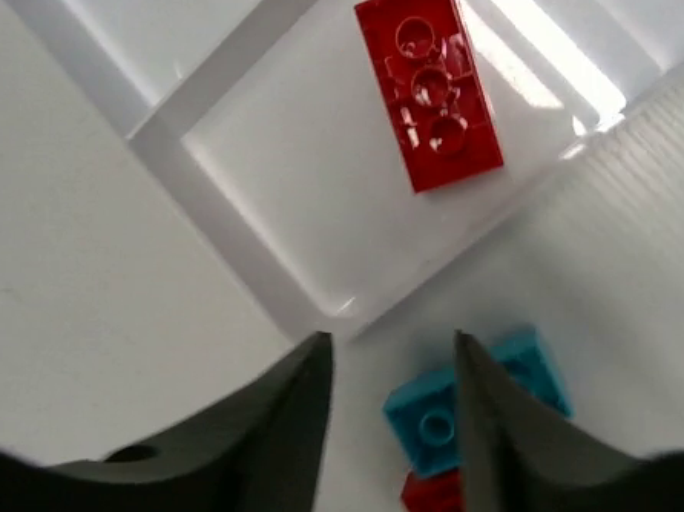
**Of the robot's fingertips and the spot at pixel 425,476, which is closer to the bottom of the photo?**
The spot at pixel 425,476 is nearer the bottom of the photo than the robot's fingertips.

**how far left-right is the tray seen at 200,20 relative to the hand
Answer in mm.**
My estimate is 76 mm left.

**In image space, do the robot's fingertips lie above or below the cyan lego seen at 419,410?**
In the frame, the robot's fingertips are above the cyan lego seen at 419,410.

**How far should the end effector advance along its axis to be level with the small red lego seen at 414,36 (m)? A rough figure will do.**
Approx. 0.10 m.

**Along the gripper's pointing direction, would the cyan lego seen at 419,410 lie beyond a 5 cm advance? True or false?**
false

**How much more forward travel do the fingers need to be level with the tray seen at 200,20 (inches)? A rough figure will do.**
5 in or so.

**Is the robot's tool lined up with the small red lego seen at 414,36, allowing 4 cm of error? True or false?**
true

